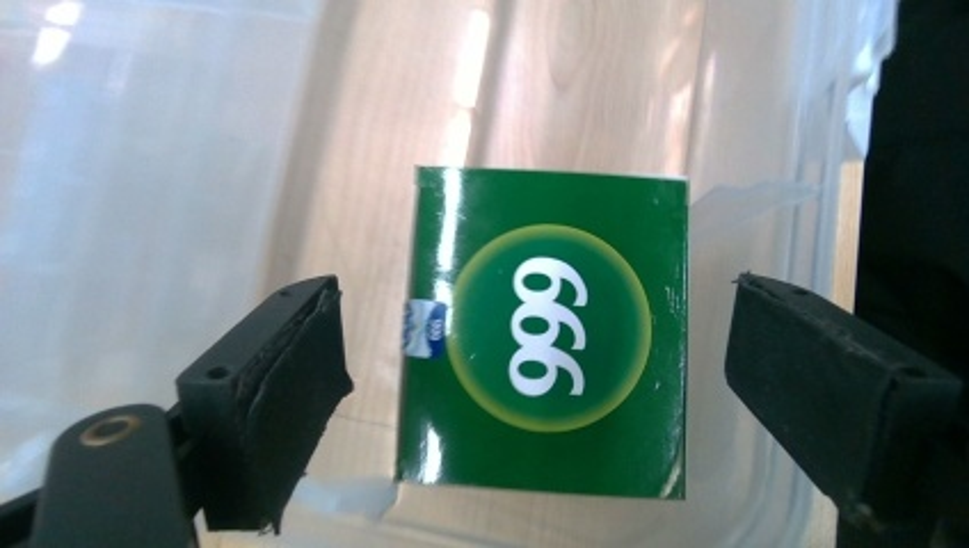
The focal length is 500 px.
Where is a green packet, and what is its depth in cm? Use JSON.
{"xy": [542, 382], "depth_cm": 12.7}
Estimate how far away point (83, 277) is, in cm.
22.6
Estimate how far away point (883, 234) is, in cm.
23.5
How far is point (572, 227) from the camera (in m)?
0.130
